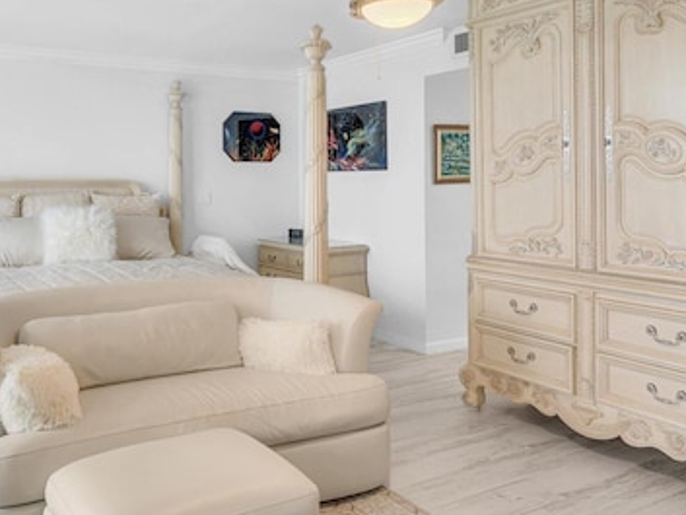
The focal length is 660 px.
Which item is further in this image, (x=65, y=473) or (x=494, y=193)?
(x=494, y=193)

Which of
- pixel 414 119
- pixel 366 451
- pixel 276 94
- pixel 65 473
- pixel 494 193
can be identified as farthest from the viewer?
pixel 276 94

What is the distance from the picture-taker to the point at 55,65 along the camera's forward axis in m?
4.75

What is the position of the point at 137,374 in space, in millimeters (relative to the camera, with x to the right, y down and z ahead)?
(-873, 490, 2762)

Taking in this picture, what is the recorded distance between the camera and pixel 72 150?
4.88 meters

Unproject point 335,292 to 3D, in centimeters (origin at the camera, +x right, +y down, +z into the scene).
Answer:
(-5, 15, 308)

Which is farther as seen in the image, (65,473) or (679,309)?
(679,309)

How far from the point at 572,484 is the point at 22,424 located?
221cm

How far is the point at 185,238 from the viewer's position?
18.1ft

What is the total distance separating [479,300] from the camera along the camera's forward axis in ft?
12.3

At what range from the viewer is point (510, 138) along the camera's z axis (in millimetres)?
3526

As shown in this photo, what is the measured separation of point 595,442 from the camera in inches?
139

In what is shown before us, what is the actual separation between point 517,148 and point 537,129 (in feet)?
0.48

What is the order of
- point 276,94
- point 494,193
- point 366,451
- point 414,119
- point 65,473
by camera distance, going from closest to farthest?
point 65,473, point 366,451, point 494,193, point 414,119, point 276,94

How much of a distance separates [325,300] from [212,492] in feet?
4.41

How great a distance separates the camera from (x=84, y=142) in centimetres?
493

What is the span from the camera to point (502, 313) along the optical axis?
3.63 metres

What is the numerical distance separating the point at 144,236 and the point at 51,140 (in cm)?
112

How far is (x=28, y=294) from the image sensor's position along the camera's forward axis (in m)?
2.73

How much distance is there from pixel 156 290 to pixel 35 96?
102 inches

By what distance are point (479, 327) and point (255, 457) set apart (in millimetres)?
1973

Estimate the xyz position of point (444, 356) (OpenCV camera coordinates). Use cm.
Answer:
(69, 69, 499)
